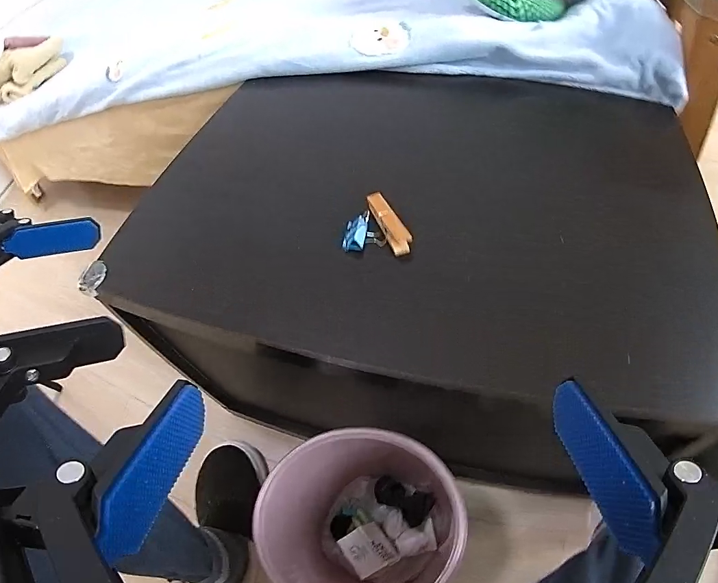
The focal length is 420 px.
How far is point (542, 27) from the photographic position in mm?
415

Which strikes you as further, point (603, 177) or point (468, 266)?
point (603, 177)

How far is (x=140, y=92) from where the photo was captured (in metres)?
0.635

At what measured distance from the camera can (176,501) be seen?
611 millimetres

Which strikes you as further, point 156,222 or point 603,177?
point 156,222

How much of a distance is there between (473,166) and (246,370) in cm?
32.2

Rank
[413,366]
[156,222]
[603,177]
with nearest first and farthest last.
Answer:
1. [413,366]
2. [603,177]
3. [156,222]

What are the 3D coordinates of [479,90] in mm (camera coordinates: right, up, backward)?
(139, 232, -436)

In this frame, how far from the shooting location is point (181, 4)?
3.182 ft

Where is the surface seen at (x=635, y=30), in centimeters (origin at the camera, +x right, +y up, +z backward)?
(34.2, 31.9, -36.3)

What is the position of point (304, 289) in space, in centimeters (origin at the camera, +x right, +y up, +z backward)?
(-4.1, 0.1, -31.6)

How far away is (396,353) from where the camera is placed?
273 mm

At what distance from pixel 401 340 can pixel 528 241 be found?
0.126 metres

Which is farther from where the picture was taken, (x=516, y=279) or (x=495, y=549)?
(x=495, y=549)

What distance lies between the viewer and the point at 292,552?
0.423 metres

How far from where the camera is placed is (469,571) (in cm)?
48.0

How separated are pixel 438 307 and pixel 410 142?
193 millimetres

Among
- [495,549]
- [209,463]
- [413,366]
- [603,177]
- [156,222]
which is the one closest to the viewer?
[413,366]

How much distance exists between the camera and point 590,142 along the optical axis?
14.04 inches

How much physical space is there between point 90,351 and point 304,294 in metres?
0.194

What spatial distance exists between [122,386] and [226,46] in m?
0.675

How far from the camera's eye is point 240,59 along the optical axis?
548mm

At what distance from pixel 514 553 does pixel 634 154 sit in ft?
1.735
